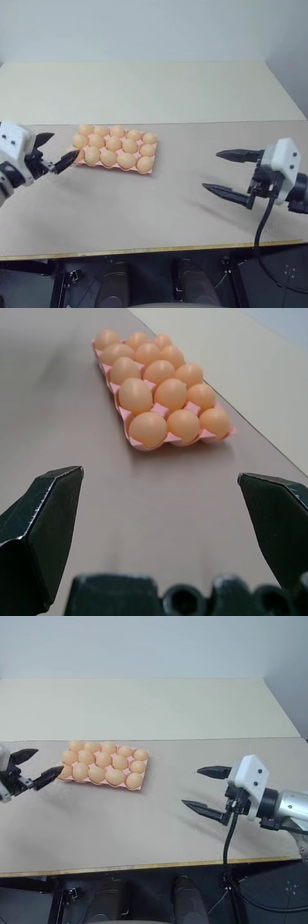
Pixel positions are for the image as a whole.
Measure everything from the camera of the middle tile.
Which is the more faraway one, point (290, 501) or the carton at (136, 444)?
The carton at (136, 444) is further.
Which is the more faraway one, point (292, 482) or point (179, 378)?
Point (179, 378) is further.
Which is the more faraway one, point (296, 506) or point (201, 398)?
Point (201, 398) is further.
Which is the more faraway one, point (105, 395) or point (289, 498)?
Point (105, 395) is further.
how far apart point (105, 395) and the carton at (136, 444)
(in cm)
About 13.5 cm.
